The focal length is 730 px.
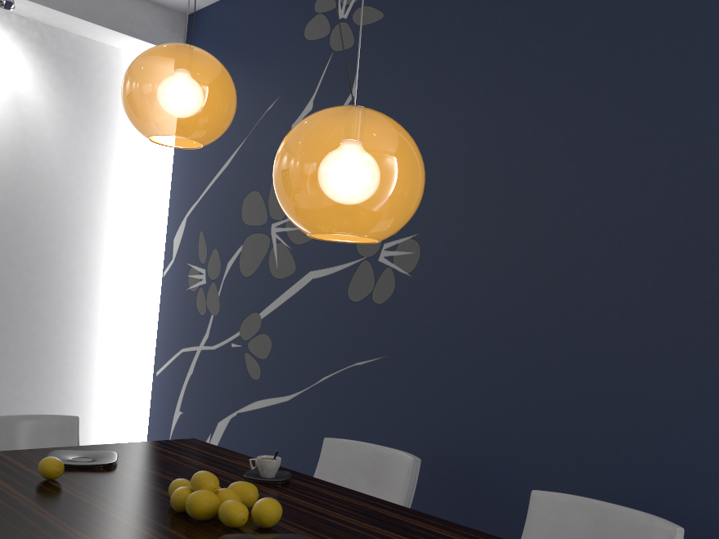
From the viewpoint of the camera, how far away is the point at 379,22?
12.9 feet

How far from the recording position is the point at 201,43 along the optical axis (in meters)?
5.25

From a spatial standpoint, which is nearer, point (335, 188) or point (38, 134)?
point (335, 188)

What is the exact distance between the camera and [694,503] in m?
2.53

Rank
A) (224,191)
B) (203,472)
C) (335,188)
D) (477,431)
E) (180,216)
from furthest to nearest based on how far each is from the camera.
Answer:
(180,216), (224,191), (477,431), (203,472), (335,188)

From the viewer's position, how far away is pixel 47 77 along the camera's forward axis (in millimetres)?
5021

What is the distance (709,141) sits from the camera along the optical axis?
2.62 meters

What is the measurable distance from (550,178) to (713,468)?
4.21ft

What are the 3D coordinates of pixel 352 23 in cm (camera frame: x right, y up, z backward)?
(-4, 138, -409)

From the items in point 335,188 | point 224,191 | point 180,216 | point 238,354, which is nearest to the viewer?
point 335,188

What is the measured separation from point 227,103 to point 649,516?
6.03ft

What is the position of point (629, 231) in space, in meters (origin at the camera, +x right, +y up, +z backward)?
(1.04, 0.15, -2.80)

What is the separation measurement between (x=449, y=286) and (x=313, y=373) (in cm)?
104

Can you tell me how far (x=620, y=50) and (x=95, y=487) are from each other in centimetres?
250

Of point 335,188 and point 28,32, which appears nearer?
point 335,188

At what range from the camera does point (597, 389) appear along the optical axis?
2825mm

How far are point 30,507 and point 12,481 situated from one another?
0.30m

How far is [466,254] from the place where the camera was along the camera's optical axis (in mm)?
3348

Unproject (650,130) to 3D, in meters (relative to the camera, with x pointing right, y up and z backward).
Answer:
(1.11, 0.53, -2.78)

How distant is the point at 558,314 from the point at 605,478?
663 mm

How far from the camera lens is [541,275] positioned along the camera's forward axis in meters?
3.05

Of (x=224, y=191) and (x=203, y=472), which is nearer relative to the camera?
(x=203, y=472)

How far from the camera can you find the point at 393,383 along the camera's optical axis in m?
3.59
